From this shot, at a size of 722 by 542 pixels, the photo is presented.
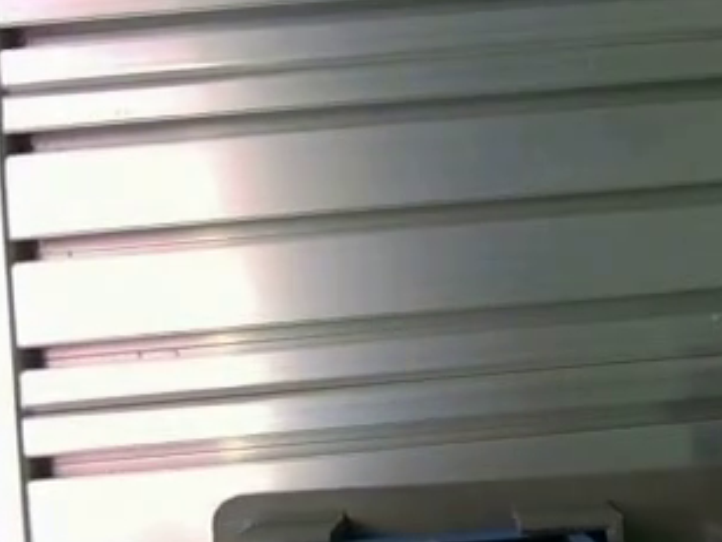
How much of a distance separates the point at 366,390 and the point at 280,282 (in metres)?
0.051

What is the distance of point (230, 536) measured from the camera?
329mm

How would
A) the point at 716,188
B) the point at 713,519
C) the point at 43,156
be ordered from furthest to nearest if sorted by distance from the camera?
the point at 43,156 → the point at 716,188 → the point at 713,519

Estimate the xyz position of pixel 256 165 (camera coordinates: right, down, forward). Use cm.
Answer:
(-3.7, -3.8, 35.2)

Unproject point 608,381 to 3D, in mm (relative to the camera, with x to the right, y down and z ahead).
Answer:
(90, 40, 329)

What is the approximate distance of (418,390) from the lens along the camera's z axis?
335 mm

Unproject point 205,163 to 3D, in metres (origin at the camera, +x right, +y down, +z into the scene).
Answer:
(-0.056, -0.039, 0.355)

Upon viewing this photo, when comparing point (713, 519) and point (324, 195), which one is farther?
point (324, 195)

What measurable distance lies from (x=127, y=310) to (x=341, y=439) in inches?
3.59

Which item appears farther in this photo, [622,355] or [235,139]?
[235,139]

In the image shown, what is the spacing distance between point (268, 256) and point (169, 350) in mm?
50

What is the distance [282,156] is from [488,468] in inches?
5.38

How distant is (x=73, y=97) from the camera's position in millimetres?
364

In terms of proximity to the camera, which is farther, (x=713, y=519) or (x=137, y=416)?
(x=137, y=416)

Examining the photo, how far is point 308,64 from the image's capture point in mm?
355

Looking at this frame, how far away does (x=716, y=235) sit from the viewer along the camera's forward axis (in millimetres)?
331

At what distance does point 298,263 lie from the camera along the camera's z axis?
346mm

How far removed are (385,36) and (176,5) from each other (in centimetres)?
7.8

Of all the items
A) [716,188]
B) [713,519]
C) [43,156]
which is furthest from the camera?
[43,156]

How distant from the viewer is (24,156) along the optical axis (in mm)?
363

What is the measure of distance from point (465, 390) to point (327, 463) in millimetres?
57

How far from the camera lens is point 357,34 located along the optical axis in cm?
35.4

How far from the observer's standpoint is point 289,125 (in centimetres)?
35.3
